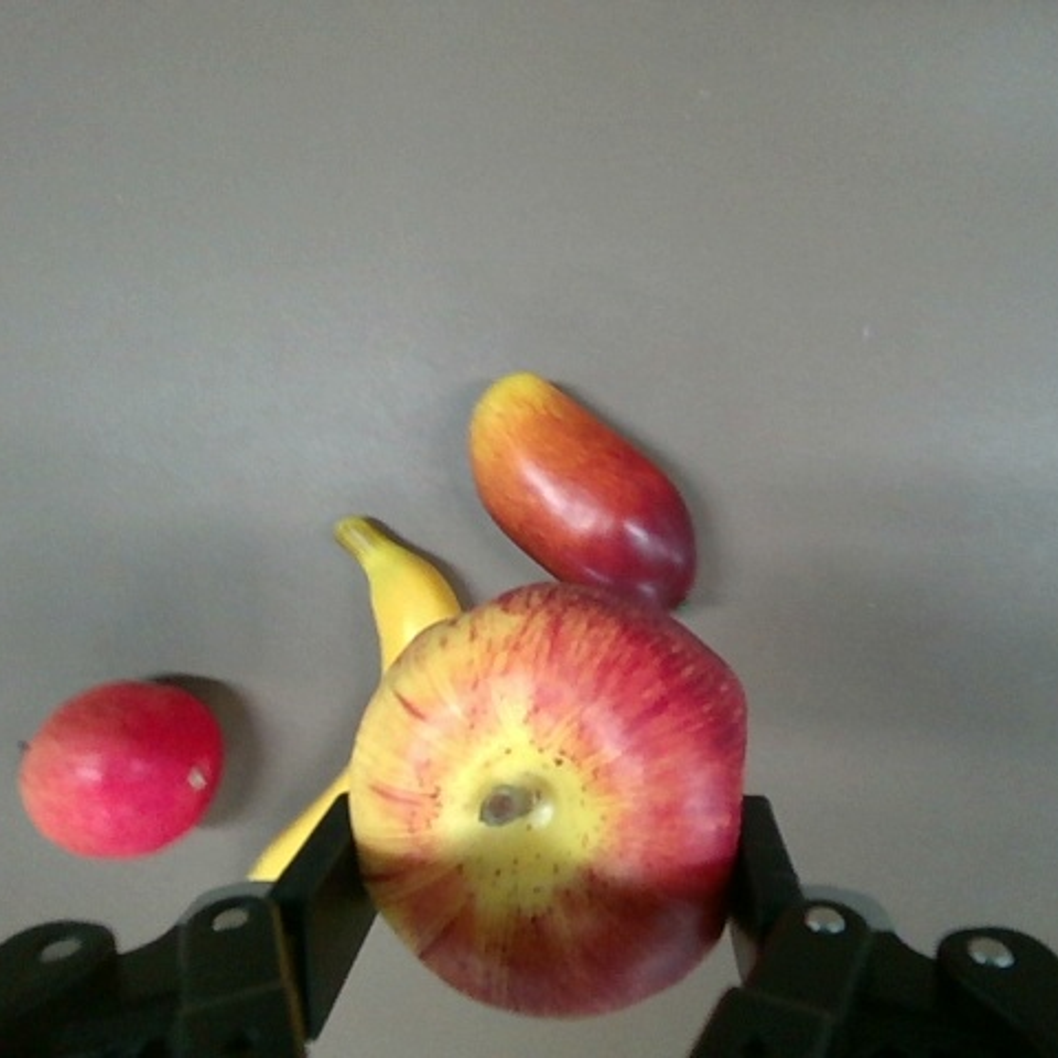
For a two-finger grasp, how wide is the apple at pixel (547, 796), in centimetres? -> ~6.3 centimetres.
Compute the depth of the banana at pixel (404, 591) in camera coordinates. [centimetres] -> ~37.7 centimetres.
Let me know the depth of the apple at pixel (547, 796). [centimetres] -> ~12.7 centimetres.
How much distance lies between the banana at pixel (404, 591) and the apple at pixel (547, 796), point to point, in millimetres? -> ~263 millimetres.
